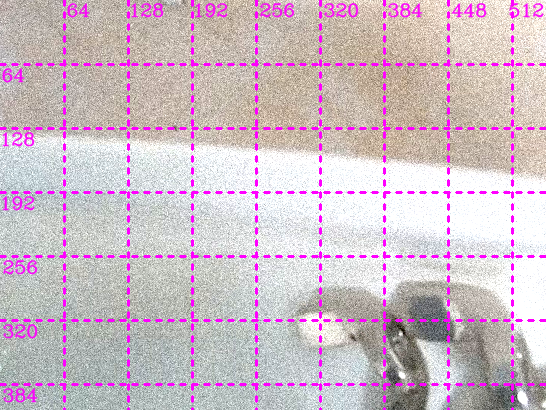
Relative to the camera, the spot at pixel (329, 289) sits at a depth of 11 cm.
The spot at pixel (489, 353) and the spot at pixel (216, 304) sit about 6 cm from each other.
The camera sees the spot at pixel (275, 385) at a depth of 11 cm.
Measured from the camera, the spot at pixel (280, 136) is 11 cm away.
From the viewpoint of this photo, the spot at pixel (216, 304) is 11 cm away.
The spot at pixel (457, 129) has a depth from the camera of 11 cm.
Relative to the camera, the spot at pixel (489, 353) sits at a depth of 9 cm.
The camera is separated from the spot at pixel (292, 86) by 11 cm.
